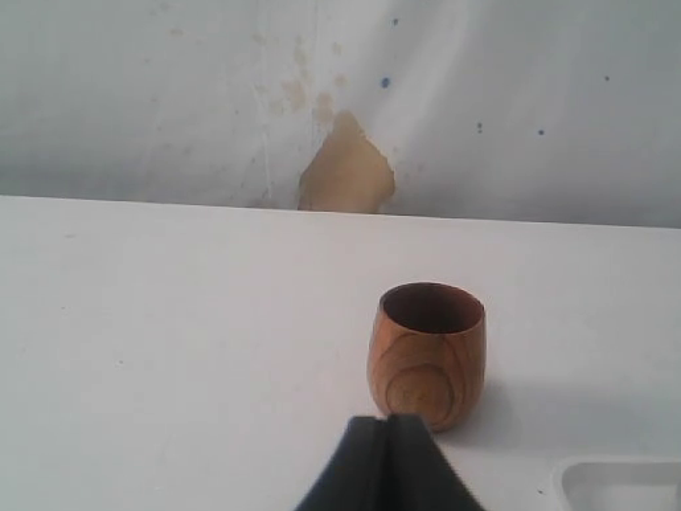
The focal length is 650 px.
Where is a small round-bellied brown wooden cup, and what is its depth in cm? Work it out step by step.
Location: (427, 339)
Endpoints: (369, 349), (485, 362)
Size in pixels = sqrt((485 - 369)**2 + (362 - 349)**2) = 117 px
Real size ~ 7.1 cm
Depth = focal length * real size / size in pixels = 650 * 7.1 / 117 = 39.4 cm
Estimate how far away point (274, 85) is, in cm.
72.4
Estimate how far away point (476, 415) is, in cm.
42.7
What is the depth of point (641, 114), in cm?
73.5
